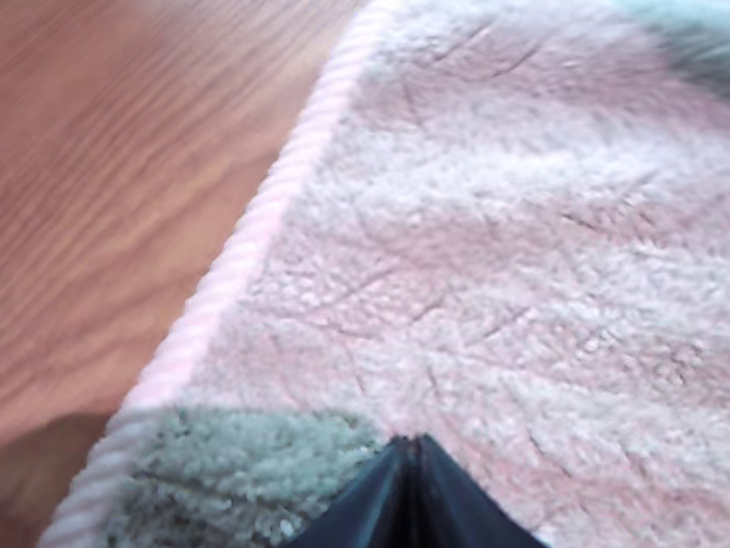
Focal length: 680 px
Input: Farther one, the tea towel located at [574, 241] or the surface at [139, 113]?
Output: surface at [139, 113]
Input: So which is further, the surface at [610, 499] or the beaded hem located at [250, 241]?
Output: beaded hem located at [250, 241]
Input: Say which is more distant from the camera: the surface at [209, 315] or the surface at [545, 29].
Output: surface at [545, 29]
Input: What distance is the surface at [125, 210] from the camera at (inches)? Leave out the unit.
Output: 6.7
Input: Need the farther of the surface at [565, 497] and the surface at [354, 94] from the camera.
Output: surface at [354, 94]
